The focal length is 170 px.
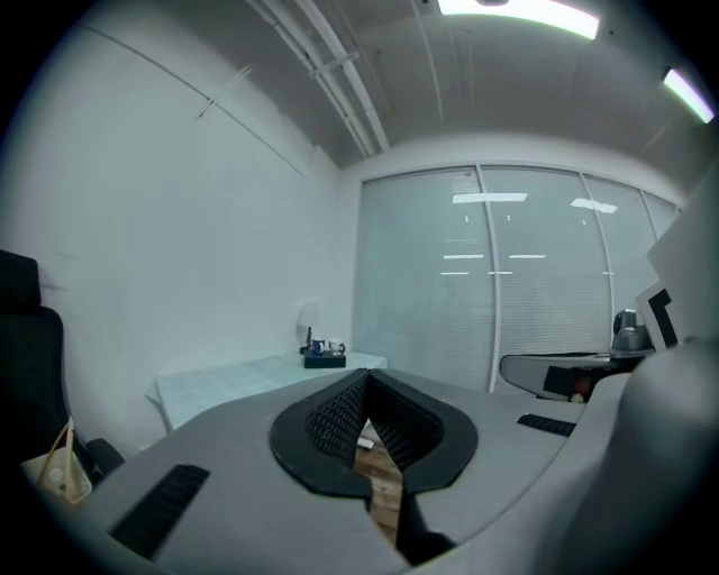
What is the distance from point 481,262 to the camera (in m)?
1.105

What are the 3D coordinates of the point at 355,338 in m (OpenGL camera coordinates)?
(-0.062, -0.438, -1.395)

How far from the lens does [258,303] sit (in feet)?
3.048

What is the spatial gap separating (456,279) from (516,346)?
0.660 m

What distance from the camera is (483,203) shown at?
1.128 metres

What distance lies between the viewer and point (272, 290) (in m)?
1.020

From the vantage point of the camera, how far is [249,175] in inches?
31.59

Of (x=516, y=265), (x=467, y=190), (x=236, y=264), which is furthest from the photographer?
(x=467, y=190)

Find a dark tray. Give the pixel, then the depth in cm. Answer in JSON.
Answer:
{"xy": [325, 362], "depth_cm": 90.6}

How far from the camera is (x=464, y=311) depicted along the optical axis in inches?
43.84

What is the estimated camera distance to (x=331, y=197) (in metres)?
1.585

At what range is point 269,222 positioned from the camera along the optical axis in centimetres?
97.2

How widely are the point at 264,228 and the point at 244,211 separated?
163 mm

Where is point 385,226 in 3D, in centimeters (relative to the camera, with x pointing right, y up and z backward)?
(20.1, 53.2, -143.1)

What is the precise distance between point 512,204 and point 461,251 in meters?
0.614

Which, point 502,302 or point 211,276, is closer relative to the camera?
point 211,276

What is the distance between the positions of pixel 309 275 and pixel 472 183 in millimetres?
1598

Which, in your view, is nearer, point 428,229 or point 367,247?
point 428,229
